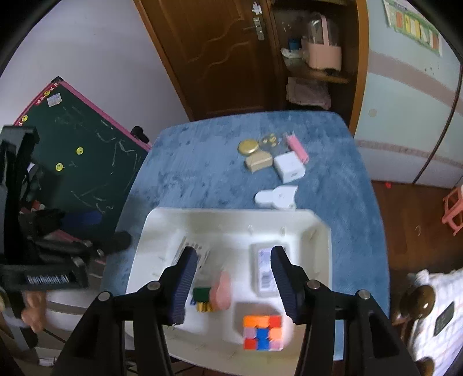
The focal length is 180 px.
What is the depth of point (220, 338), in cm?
25.0
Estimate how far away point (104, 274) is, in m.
0.364
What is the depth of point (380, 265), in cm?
24.0
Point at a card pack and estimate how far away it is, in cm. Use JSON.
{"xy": [265, 270], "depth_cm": 26.8}
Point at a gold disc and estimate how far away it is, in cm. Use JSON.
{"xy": [248, 147], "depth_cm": 44.4}
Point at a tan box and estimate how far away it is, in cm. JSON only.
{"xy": [259, 162], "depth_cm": 39.8}
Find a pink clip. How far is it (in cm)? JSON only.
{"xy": [297, 146], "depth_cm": 40.1}
